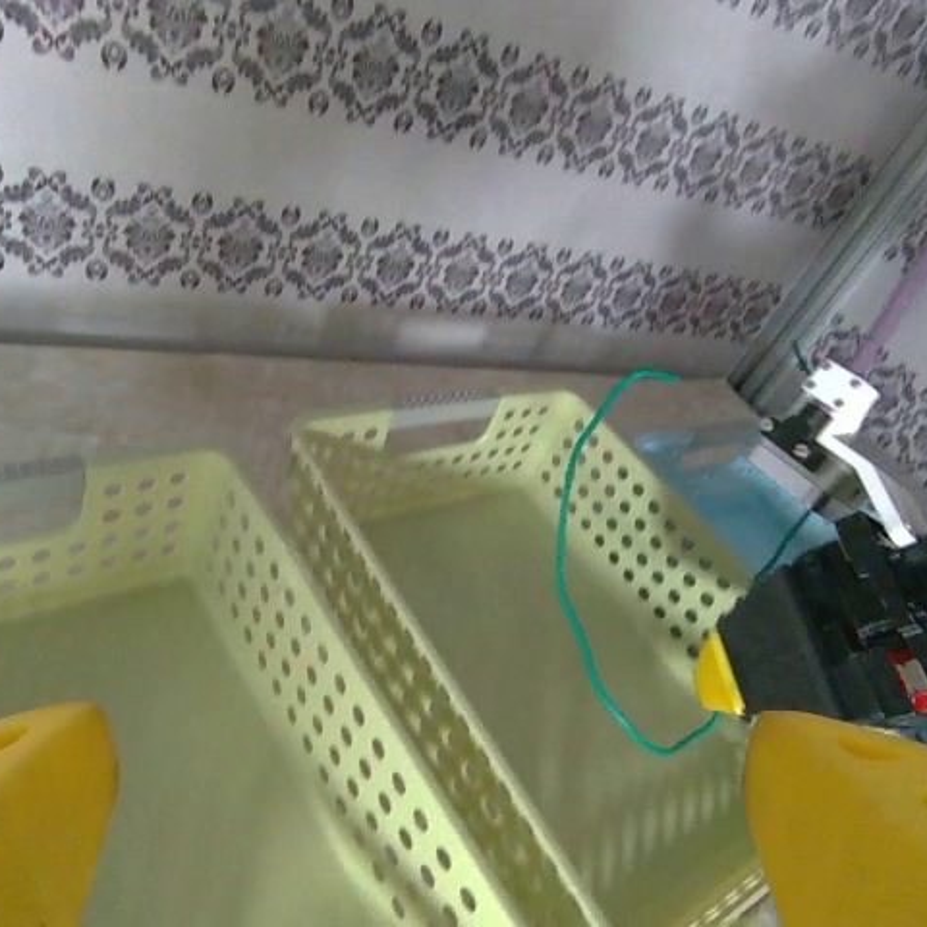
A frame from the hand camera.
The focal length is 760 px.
the yellow basket near (429, 541) distance (gripper tips): 14.7 inches.
